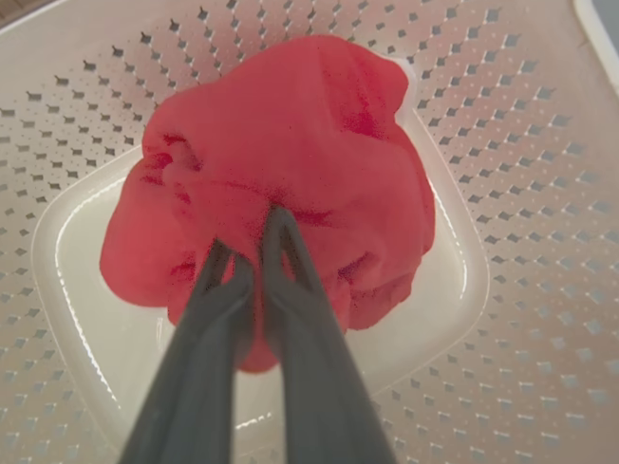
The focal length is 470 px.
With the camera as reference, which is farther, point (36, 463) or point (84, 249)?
point (84, 249)

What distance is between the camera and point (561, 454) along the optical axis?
0.647 ft

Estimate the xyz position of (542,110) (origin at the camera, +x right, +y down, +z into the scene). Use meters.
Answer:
(0.107, -0.056, 0.220)

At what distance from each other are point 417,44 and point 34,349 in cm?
24.9

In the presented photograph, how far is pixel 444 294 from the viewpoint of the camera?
29.8 centimetres

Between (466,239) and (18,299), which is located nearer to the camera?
(18,299)

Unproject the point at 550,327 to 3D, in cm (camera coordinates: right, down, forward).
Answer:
(12.1, 4.8, 25.1)

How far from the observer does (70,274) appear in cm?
25.1

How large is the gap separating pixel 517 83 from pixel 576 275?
9.7cm

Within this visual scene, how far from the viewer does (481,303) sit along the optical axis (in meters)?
0.298

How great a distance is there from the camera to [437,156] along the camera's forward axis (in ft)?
0.961

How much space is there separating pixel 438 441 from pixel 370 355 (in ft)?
0.225

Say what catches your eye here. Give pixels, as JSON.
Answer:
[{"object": "red garment", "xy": [290, 139]}]

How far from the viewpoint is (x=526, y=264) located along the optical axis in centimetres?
27.1

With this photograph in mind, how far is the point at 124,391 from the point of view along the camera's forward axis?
265mm

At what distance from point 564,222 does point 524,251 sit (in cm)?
3.7

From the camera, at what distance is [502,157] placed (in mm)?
256
